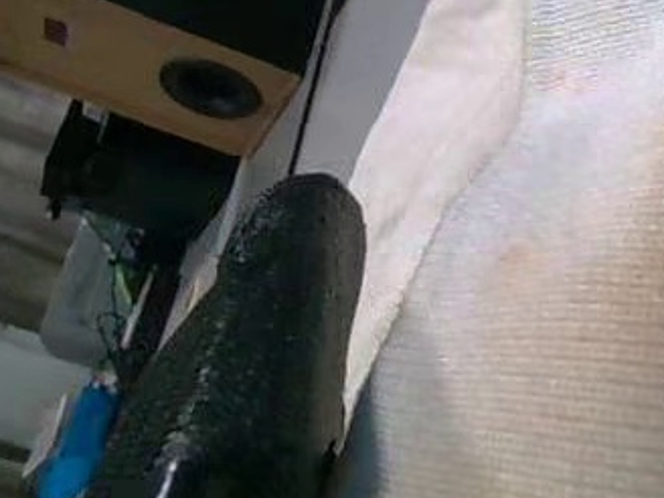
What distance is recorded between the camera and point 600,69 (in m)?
0.088

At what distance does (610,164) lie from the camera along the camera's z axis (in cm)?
7.0

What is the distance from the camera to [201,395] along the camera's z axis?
63 mm

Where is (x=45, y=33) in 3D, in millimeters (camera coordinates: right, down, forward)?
(-311, -235, 908)

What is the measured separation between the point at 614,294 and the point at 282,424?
0.086ft

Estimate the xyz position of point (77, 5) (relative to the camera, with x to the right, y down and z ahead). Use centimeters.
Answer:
(-25.9, -25.0, 84.8)

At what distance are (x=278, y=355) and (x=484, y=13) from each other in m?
0.170

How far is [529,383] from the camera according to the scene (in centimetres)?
6.3

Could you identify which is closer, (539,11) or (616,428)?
(616,428)

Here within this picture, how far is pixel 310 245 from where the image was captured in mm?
75

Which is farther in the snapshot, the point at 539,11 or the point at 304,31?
the point at 304,31

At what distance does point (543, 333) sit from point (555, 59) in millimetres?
46

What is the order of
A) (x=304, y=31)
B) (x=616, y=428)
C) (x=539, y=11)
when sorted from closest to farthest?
(x=616, y=428) < (x=539, y=11) < (x=304, y=31)

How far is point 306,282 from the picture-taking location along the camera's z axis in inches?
2.80

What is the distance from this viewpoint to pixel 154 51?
892mm

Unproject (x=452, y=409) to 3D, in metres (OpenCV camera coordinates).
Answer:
(0.010, 0.013, 0.068)

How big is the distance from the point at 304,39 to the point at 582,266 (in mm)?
851

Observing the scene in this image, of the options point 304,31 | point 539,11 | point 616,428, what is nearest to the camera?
point 616,428

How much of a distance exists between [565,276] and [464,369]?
1.2 centimetres

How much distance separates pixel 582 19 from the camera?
0.319 feet

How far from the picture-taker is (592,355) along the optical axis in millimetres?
60
